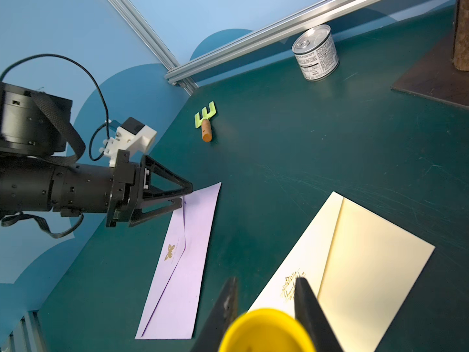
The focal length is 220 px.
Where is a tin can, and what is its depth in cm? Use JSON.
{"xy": [317, 53], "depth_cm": 41.3}
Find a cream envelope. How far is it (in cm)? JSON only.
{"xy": [368, 262], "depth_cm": 21.8}
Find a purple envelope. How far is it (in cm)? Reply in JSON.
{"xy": [184, 272], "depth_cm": 33.5}
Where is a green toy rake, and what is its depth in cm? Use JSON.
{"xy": [206, 120], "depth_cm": 58.5}
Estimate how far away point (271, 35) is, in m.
0.51
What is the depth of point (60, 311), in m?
0.45
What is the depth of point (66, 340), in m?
0.39
